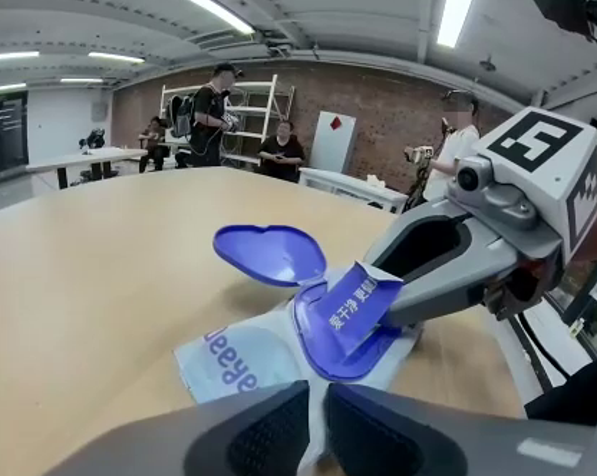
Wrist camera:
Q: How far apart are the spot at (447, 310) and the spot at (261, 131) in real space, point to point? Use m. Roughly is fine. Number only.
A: 4.70
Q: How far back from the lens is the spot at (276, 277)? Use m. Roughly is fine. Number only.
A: 0.18
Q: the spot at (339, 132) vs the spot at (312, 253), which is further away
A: spot at (339, 132)
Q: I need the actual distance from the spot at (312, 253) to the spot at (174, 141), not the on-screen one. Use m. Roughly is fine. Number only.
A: 4.64
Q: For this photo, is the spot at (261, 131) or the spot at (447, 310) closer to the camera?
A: spot at (447, 310)
